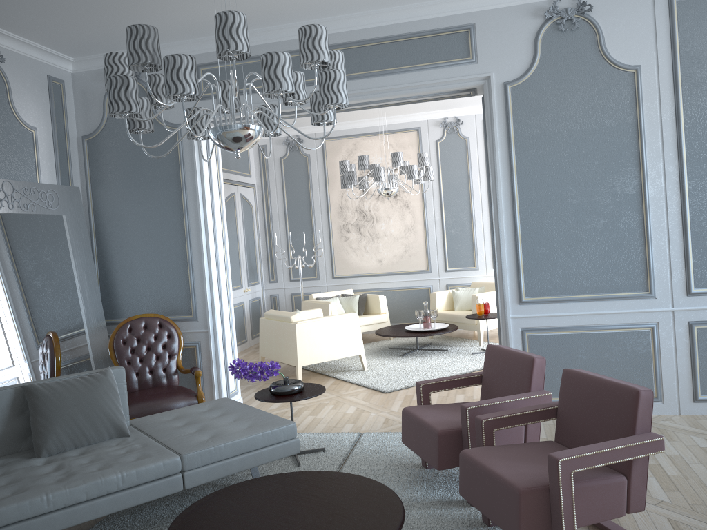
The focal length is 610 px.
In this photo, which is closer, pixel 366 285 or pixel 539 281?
pixel 539 281

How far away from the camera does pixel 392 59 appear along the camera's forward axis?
4.10m

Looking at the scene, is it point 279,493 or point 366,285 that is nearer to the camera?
point 279,493

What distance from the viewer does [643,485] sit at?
2227 millimetres

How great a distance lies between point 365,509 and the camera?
2.29m

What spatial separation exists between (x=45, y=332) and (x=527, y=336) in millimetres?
3124

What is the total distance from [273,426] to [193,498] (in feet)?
1.89

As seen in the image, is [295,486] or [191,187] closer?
[295,486]

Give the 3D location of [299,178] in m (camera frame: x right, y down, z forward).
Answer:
(-0.70, -1.00, 8.06)

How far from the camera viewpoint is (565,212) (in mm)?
3908

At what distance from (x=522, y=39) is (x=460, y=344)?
143 inches

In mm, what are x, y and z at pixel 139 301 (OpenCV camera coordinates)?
(-1607, 357, 4589)

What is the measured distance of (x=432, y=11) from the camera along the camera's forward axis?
4.02 metres

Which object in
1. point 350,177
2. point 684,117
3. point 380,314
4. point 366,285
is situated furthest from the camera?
point 366,285

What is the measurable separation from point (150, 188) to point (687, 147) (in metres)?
3.63

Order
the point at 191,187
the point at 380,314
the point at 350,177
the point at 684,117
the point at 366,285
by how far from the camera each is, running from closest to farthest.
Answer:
the point at 684,117, the point at 191,187, the point at 350,177, the point at 380,314, the point at 366,285

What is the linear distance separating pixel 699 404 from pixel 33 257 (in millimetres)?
4321

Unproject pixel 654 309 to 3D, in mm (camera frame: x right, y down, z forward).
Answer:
(1873, 344, 3813)

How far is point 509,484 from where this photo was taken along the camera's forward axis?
2139 mm

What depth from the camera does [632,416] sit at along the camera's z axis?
2.23 meters

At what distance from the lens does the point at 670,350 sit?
12.5 feet

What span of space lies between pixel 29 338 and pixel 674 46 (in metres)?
4.35

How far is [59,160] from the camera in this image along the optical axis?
4.40m
